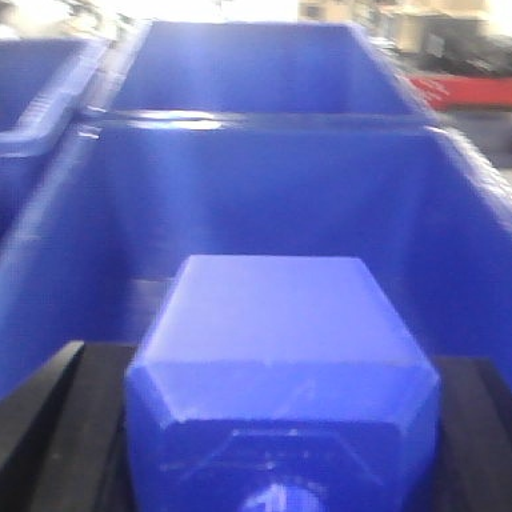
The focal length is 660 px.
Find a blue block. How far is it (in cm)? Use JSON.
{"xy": [283, 388], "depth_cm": 8.4}
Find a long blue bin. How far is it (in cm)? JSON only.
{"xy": [138, 196], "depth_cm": 63.5}
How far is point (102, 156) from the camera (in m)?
0.61
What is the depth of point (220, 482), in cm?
8.3
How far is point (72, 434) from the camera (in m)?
0.09
